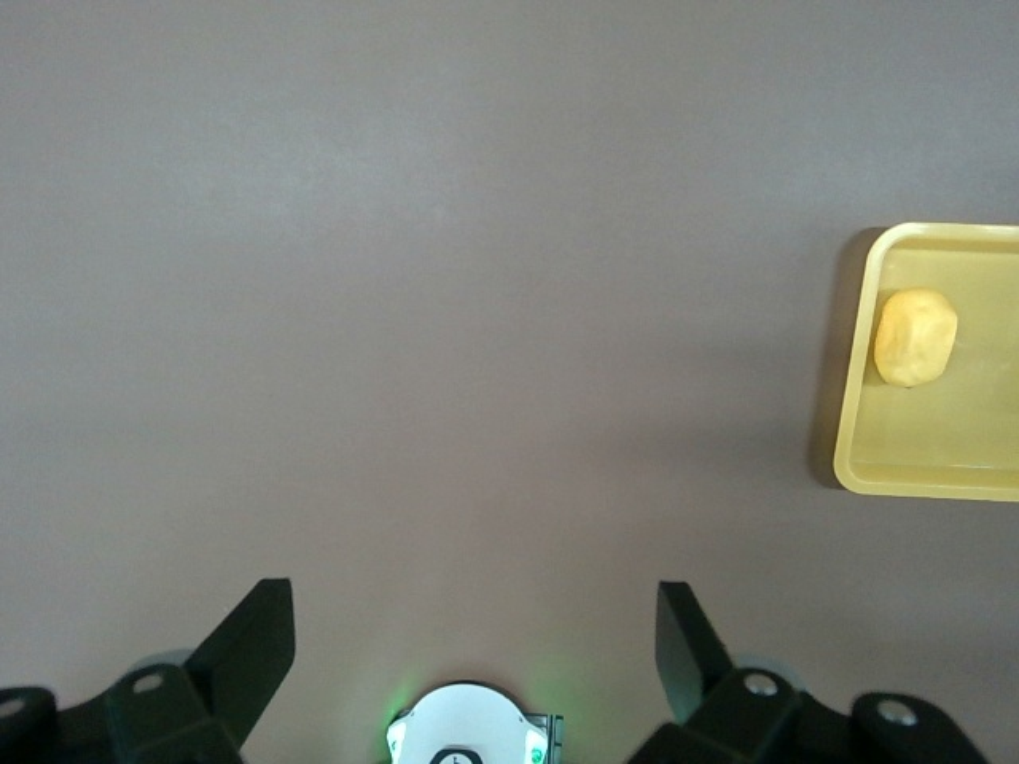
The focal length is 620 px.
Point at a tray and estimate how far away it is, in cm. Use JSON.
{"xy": [933, 463], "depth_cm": 61.8}
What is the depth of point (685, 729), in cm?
8.8
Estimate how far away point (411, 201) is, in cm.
58.8
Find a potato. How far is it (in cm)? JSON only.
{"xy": [916, 336], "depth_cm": 54.6}
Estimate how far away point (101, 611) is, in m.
0.72
